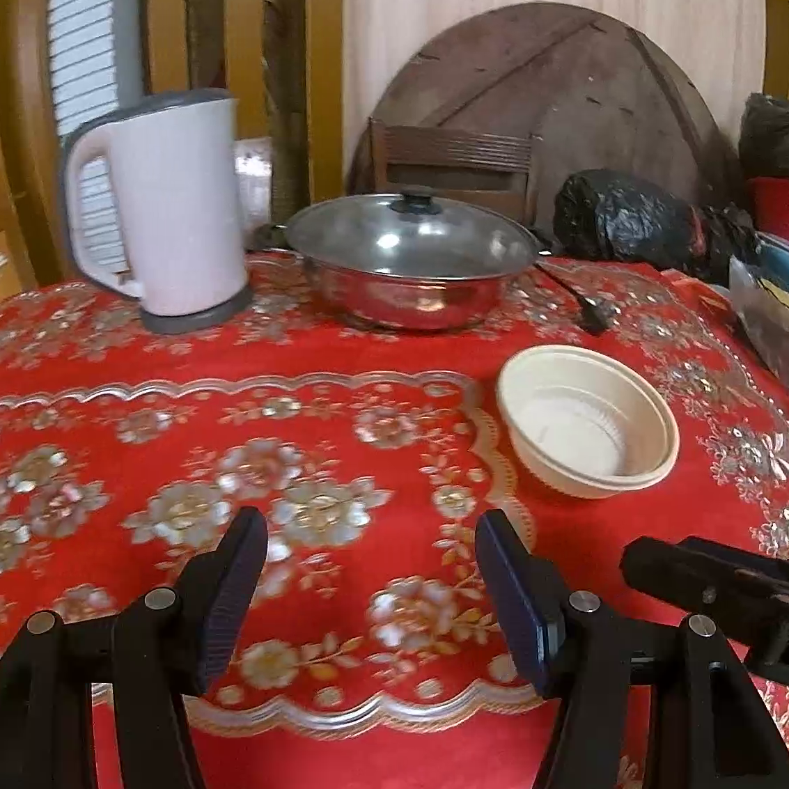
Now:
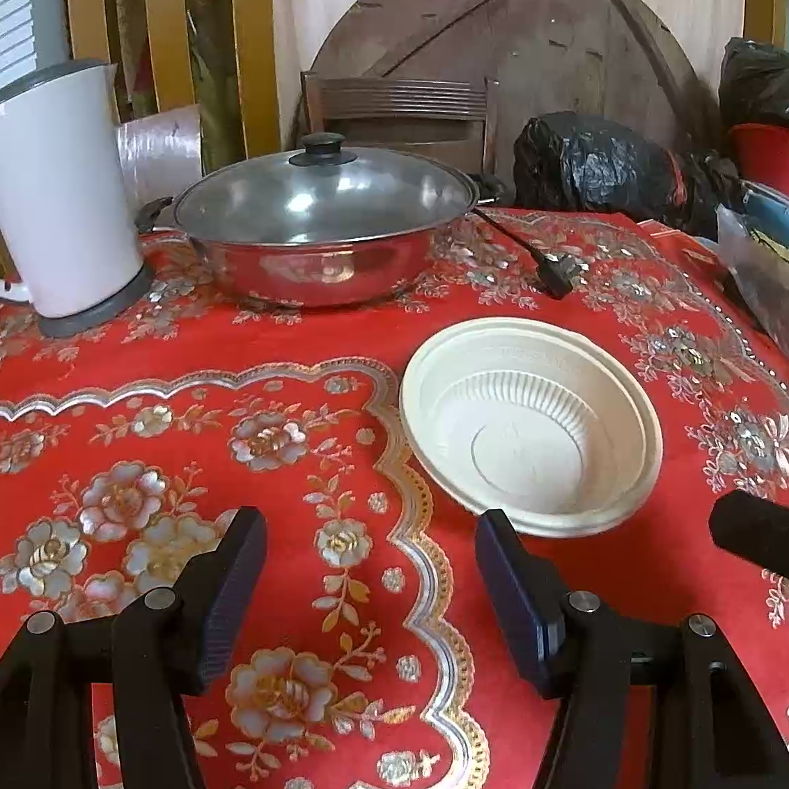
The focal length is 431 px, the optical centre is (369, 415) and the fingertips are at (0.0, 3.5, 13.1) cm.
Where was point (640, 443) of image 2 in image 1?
[663, 445]
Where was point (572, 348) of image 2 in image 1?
[615, 372]
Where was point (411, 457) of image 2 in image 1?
[498, 444]
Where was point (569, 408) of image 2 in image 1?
[609, 416]
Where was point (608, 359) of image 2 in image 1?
[642, 381]
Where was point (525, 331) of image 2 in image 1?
[579, 357]
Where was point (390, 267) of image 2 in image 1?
[471, 302]
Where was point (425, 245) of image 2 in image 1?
[497, 287]
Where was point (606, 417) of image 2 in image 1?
[637, 424]
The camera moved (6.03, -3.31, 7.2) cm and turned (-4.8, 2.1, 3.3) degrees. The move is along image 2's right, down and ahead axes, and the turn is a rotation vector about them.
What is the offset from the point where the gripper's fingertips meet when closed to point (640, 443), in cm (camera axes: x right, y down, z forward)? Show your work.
Same point in image 1: (663, 445)
Lens distortion: too large to triangulate
Depth ~ 19.7 cm
Right of the camera ~ 14.5 cm
Down from the camera ~ 1.5 cm
Offset = (right, down, depth) - fingertips = (14.5, 1.5, 19.7) - (0.0, 3.5, 13.1) = (14.5, -2.0, 6.6) cm
Between the fingers? no
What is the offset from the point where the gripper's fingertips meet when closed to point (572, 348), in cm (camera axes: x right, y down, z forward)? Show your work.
Same point in image 1: (615, 372)
Lens distortion: too large to triangulate
Depth ~ 24.5 cm
Right of the camera ~ 12.7 cm
Down from the camera ~ -4.2 cm
Offset = (right, down, depth) - fingertips = (12.7, -4.2, 24.5) - (0.0, 3.5, 13.1) = (12.7, -7.7, 11.4) cm
Between the fingers? no
